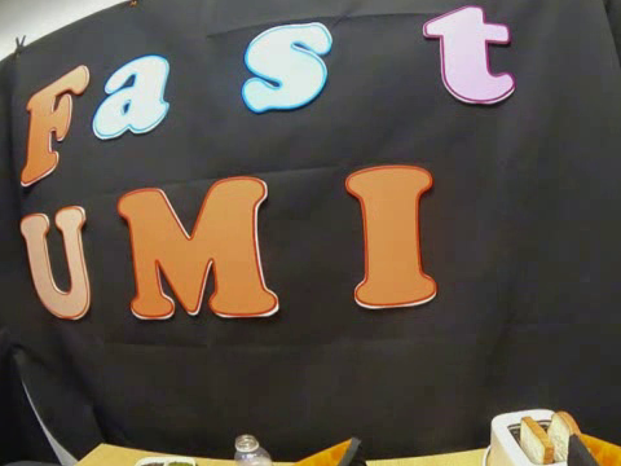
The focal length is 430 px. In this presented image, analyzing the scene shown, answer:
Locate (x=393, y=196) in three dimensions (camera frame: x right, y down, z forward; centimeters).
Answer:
(16.7, -8.5, 82.7)

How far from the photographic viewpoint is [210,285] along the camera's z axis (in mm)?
882

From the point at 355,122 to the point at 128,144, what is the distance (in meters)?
0.54

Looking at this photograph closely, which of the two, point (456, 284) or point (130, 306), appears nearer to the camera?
point (456, 284)

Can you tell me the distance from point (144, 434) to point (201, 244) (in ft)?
2.03

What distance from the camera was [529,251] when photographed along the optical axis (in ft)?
2.56

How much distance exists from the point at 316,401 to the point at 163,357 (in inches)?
14.96

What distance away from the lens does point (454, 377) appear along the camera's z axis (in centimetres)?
81.2

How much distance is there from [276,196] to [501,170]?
474 mm

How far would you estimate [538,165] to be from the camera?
2.551 feet

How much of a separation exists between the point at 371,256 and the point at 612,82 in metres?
0.75

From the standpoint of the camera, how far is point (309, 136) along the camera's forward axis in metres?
0.85

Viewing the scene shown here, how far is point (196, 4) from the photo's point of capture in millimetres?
917

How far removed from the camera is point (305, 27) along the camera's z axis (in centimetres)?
85.9

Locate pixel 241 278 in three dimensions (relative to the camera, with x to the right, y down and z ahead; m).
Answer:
(-0.150, 0.105, 0.866)

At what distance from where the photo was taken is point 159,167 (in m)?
0.90

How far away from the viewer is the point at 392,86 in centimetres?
82.7

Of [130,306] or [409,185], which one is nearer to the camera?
[409,185]

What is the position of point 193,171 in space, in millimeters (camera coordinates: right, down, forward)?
(-266, -150, 883)

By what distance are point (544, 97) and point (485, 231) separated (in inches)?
14.82
